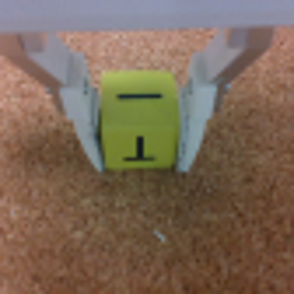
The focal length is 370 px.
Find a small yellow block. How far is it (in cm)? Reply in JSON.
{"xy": [141, 120], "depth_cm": 16.9}
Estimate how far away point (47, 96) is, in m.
0.209
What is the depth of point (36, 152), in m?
0.188
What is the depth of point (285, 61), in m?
0.234
